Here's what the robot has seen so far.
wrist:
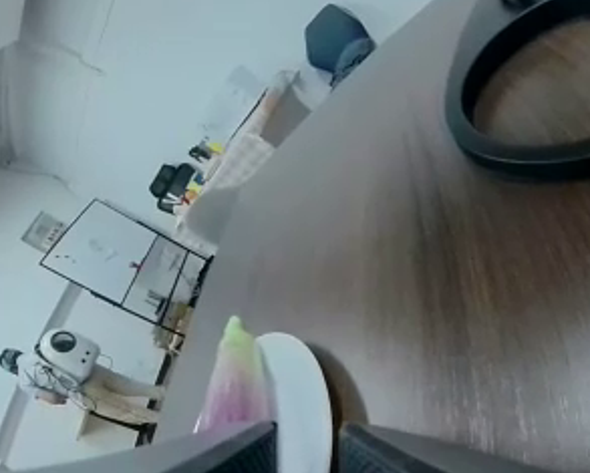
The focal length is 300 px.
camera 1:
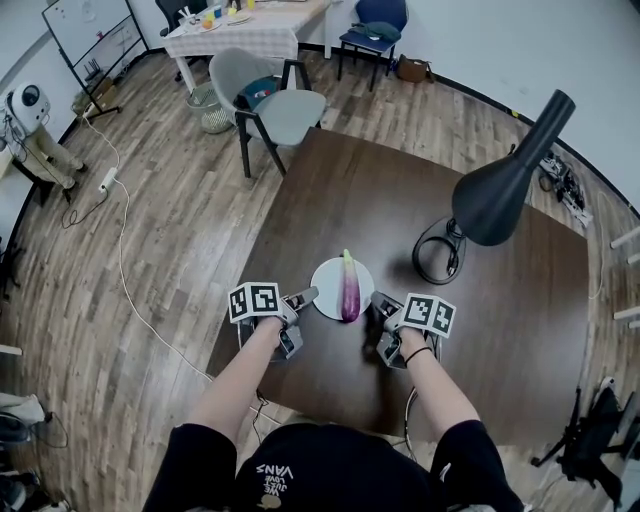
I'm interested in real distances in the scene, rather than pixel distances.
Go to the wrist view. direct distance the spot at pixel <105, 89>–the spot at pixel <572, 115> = 333.3 cm
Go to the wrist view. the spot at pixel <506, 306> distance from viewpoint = 9.7 cm
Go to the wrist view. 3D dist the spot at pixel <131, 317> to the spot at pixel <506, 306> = 392.7 cm
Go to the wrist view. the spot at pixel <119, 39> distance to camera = 216.6 cm
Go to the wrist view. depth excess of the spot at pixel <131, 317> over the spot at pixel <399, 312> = 319.3 cm
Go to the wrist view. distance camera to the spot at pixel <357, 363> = 14.2 cm
